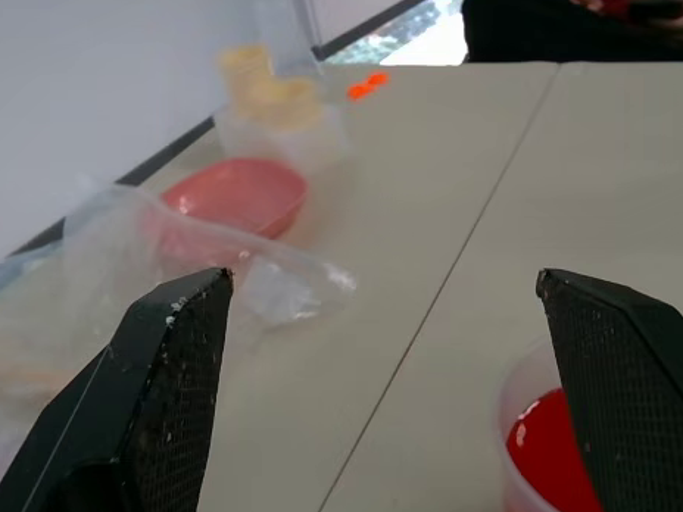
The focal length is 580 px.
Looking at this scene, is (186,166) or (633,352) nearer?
(633,352)

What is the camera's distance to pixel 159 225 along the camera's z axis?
0.432 metres

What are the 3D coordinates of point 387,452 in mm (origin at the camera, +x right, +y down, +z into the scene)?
(25, 106, 316)

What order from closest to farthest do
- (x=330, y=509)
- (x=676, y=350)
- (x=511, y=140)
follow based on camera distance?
(x=676, y=350) → (x=330, y=509) → (x=511, y=140)

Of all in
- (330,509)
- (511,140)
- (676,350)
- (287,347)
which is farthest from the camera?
(511,140)

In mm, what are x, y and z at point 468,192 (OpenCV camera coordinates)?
(110, -56, 503)

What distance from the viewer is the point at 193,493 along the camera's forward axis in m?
0.077

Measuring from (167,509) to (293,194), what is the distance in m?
0.445

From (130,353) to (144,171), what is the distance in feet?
2.528

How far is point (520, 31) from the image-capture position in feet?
2.759

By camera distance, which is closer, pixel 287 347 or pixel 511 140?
pixel 287 347

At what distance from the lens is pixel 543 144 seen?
538 millimetres

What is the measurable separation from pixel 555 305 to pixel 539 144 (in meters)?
0.477

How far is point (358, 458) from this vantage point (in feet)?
1.036

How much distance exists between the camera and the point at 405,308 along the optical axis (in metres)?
0.405

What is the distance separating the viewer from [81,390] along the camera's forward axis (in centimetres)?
6.5

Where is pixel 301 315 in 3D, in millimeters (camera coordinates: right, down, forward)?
(-27, 40, 392)

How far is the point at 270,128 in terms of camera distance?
1.767ft

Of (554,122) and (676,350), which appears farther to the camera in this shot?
(554,122)

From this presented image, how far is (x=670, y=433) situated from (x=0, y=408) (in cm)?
34.0

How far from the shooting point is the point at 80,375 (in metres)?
0.067

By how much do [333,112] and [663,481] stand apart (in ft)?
1.699

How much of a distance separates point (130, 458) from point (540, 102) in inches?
24.79
